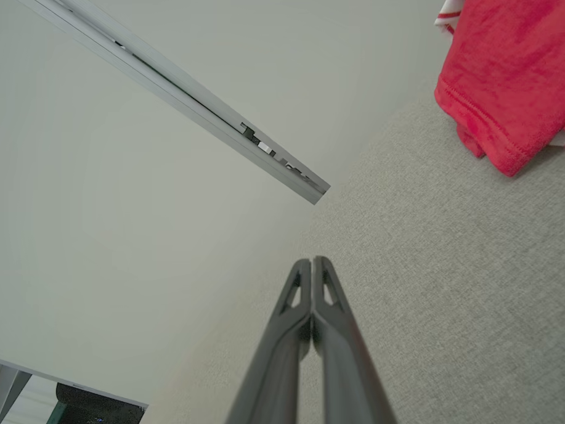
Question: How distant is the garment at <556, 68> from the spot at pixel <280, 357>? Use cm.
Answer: Just about 22.5cm.

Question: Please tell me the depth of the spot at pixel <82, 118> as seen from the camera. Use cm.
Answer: It's about 57.3cm away.

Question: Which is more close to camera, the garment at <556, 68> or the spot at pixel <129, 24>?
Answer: It's the garment at <556, 68>.

